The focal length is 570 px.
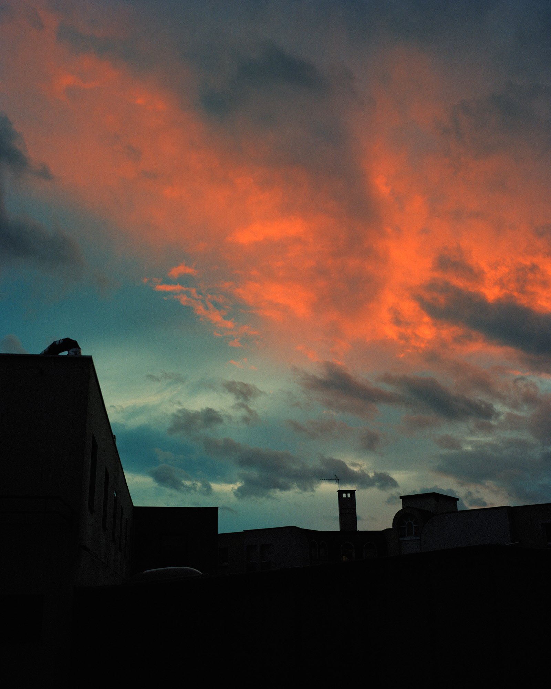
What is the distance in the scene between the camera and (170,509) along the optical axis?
38.3m

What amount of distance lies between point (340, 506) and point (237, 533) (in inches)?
497

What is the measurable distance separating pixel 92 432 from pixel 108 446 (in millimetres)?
4322

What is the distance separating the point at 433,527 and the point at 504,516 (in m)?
5.98

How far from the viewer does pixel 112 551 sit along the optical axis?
22625 mm

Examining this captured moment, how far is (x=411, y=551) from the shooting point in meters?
50.2

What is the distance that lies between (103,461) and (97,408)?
8.06 feet

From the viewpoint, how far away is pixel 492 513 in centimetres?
4406

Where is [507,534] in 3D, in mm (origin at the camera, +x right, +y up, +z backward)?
(17620, -14455, -43156)

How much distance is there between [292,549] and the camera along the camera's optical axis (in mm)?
57219

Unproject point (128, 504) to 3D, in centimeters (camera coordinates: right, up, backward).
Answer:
(-824, -896, -3181)

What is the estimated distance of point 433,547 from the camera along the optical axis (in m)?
46.8

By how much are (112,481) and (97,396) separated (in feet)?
19.7

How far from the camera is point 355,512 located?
65688 millimetres

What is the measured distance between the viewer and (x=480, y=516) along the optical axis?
44.4m

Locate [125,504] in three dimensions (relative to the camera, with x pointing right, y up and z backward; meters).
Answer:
(-7.78, -8.32, -29.48)

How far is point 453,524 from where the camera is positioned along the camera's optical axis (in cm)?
4588

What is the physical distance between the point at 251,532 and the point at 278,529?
302cm
